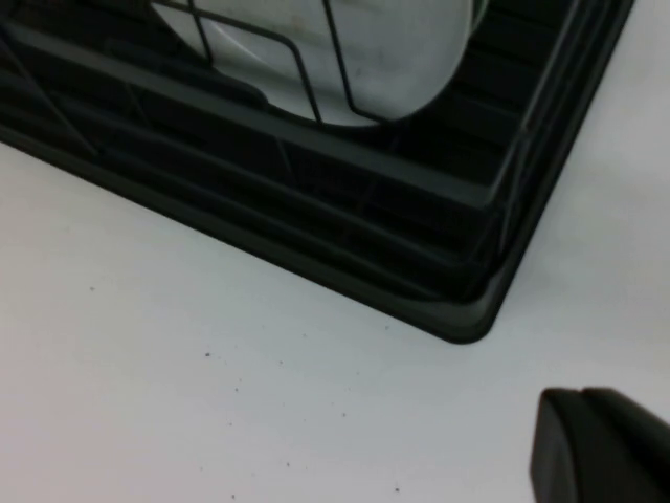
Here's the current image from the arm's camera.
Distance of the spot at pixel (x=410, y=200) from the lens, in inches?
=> 12.8 in
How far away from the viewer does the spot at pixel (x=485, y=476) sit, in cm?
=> 28.8 cm
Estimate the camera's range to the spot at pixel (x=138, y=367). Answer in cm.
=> 32.8 cm
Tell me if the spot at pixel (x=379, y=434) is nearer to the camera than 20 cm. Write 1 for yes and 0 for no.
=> 0
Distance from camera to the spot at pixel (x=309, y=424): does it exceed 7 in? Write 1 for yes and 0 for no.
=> 1
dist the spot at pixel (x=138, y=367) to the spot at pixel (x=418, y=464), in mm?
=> 149 mm
